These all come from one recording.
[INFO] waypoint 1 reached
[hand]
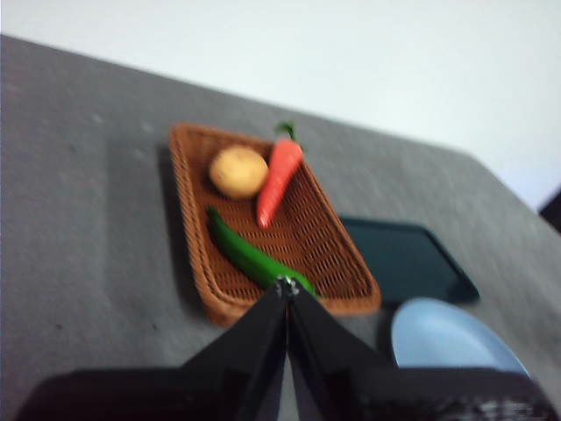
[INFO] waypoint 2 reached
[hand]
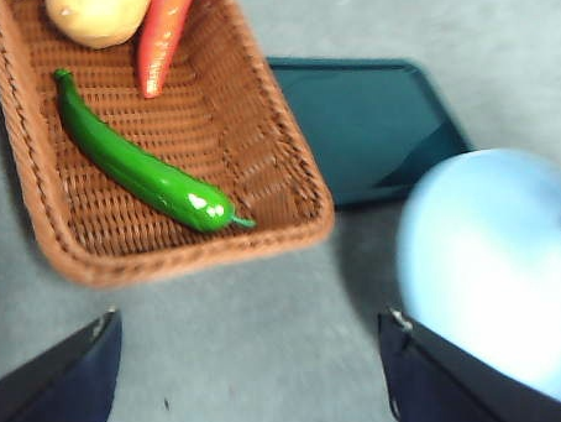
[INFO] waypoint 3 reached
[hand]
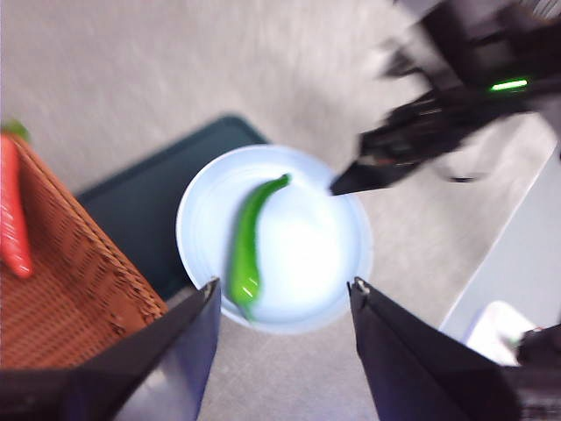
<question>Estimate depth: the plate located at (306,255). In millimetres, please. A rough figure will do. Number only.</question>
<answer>471</answer>
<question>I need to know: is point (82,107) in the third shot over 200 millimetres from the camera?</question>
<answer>Yes</answer>
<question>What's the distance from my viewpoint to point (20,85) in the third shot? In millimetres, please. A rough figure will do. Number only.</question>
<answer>521</answer>
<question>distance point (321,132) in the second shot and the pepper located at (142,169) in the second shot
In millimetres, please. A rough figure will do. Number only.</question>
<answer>202</answer>
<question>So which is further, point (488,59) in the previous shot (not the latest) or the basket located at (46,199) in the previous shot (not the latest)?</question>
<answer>point (488,59) in the previous shot (not the latest)</answer>
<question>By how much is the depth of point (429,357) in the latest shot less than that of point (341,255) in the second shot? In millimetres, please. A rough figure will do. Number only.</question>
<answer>372</answer>
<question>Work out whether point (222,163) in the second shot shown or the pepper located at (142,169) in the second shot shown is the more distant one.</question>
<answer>point (222,163) in the second shot shown</answer>
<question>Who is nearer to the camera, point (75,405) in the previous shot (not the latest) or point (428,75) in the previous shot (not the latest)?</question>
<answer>point (75,405) in the previous shot (not the latest)</answer>
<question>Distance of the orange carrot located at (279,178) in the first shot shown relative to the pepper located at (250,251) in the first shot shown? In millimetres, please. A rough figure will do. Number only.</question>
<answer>137</answer>
